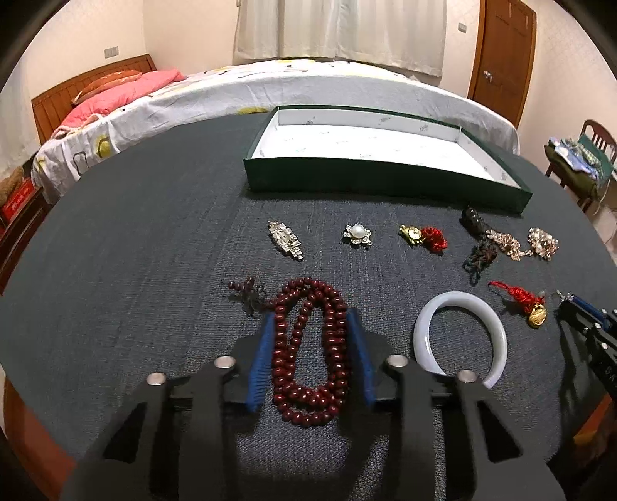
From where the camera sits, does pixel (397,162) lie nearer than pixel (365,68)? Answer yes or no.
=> Yes.
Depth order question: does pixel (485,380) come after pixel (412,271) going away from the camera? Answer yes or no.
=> No.
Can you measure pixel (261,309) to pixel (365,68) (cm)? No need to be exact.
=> 155 cm.
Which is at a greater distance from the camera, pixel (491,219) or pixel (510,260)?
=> Pixel (491,219).
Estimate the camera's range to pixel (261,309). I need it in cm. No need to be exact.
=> 13 cm.
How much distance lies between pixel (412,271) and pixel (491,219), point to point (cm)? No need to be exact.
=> 14 cm.
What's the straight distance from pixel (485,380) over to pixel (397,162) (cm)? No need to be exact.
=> 17 cm.
